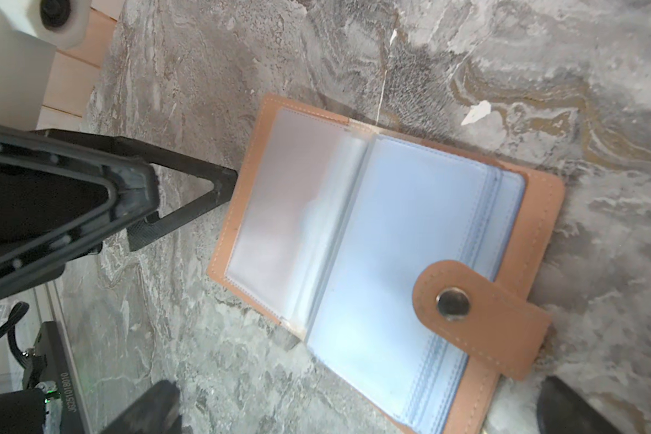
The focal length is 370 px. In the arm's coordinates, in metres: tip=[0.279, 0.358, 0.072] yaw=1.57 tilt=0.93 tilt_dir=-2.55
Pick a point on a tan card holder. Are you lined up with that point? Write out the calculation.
Tan card holder: at (369, 265)
Going straight down, the gripper lands at: (445, 372)
Error right in the picture ≈ -0.029 m
Error up in the picture ≈ 0.036 m
Picture right, in the arm's axes = (cos(yaw), sin(yaw)) = (cos(1.57), sin(1.57)) = (0.001, 1.000)
Picture up, in the arm's axes = (-sin(yaw), cos(yaw)) = (-1.000, 0.001)
Move = error right × picture right + error up × picture up = -0.029 × (0.001, 1.000) + 0.036 × (-1.000, 0.001) = (-0.036, -0.029) m
Target = tip + move = (0.279, 0.358) + (-0.036, -0.029) = (0.243, 0.329) m
Distance to move = √((-0.036)² + (-0.029)²) = 0.046 m
Lined up (within 0.02 m)? 0.046 ≥ 0.02, so no
